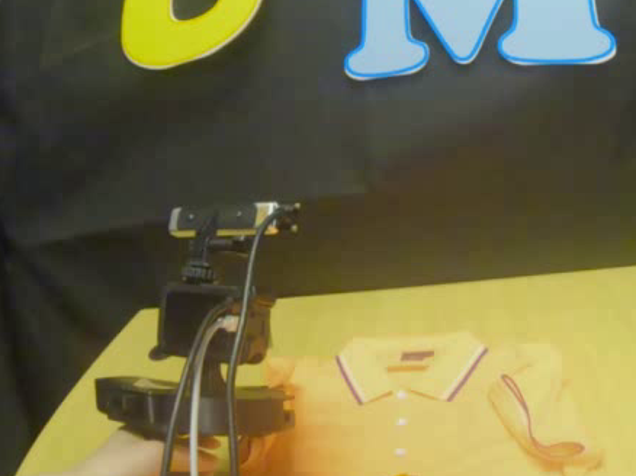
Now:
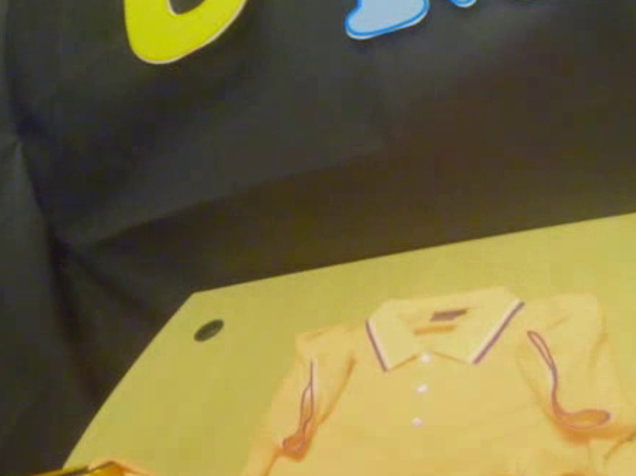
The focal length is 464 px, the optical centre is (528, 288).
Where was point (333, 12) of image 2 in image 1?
[335, 47]
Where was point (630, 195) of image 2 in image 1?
[580, 253]
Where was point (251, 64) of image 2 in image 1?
[244, 85]
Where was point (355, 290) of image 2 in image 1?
[316, 324]
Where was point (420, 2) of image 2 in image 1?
[421, 52]
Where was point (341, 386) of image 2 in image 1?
[317, 417]
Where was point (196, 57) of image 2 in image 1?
[188, 68]
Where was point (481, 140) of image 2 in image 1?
[453, 191]
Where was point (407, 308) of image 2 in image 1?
[376, 346]
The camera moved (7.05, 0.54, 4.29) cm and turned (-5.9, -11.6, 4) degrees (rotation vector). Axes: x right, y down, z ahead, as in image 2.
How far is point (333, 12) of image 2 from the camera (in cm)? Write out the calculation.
Match in image 1: (335, 47)
Lens distortion: too large to triangulate
Estimated depth ≈ 44.5 cm
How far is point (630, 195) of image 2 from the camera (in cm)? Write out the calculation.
Match in image 1: (580, 253)
Lens distortion: too large to triangulate
Estimated depth ≈ 63.8 cm
